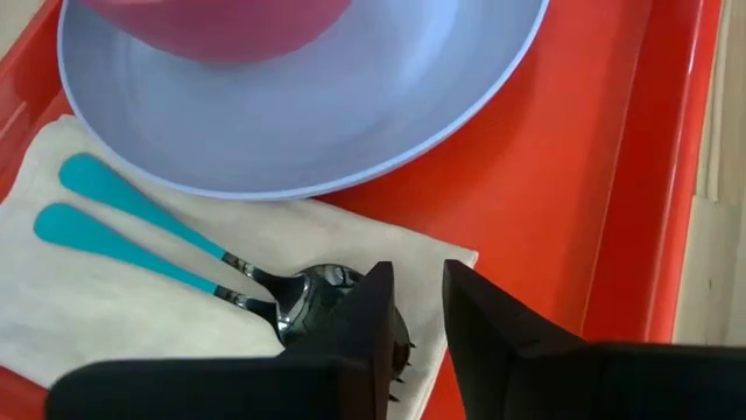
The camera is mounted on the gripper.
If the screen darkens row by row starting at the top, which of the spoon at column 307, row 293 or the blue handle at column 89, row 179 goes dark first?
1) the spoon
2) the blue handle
2)
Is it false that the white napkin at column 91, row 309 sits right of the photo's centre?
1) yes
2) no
1)
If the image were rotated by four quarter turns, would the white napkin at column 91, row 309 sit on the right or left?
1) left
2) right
1)
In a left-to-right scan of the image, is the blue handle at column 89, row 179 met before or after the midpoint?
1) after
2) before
2)
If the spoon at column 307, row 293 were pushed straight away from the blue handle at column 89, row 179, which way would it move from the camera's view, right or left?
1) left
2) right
2)
